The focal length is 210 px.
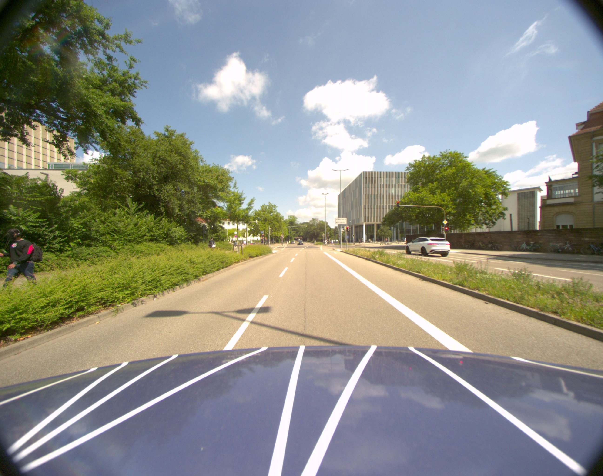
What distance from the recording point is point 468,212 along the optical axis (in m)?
34.0

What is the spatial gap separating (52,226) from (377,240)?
78913 millimetres

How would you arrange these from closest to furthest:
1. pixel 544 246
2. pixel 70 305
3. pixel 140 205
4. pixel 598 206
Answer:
pixel 70 305, pixel 140 205, pixel 544 246, pixel 598 206

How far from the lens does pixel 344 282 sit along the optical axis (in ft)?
25.5

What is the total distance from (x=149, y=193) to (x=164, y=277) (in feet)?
50.5

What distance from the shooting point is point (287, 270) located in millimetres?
11582

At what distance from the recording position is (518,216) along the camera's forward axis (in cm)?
5079

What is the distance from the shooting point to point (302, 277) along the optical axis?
9.24m

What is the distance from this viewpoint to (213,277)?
9399 millimetres

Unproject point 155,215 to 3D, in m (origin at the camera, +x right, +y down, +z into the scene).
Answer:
(-13.87, -2.35, 19.92)

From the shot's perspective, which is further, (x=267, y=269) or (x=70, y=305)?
(x=267, y=269)

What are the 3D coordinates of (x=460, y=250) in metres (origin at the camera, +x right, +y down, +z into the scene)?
(20.80, 1.31, 27.91)

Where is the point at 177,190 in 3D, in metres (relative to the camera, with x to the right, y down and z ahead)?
(-11.58, -4.59, 19.58)

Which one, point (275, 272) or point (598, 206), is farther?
point (598, 206)

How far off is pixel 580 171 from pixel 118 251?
2019 inches

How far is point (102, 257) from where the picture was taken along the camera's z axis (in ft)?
36.0

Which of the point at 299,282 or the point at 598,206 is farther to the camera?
the point at 598,206

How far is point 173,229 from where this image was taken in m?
19.4

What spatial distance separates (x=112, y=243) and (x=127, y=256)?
4.91 ft

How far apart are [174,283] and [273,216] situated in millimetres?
55240

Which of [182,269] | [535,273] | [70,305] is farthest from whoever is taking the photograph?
[535,273]

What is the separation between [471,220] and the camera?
35929 mm

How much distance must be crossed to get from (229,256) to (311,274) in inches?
203
